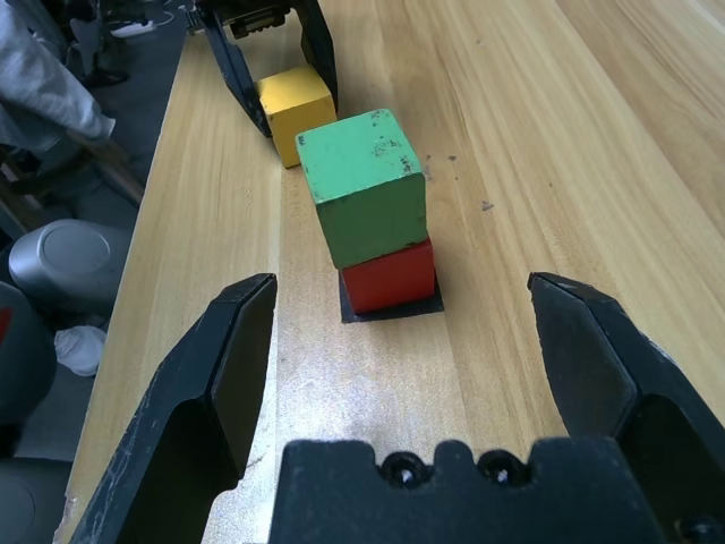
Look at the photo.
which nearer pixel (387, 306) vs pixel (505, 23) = pixel (387, 306)
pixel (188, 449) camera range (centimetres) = 7.9
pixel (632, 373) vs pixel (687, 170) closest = pixel (632, 373)
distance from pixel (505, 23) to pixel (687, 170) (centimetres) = 18.7
